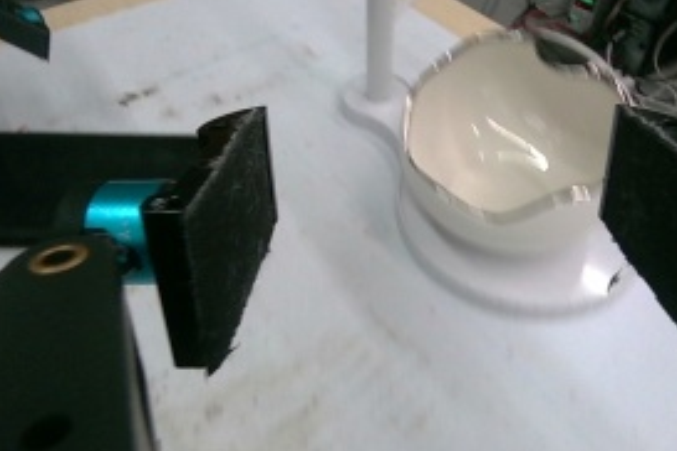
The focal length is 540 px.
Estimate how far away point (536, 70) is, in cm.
32.4
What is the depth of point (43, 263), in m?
0.068
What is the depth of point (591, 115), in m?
0.310
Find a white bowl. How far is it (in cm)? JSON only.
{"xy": [507, 115], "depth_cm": 35.7}
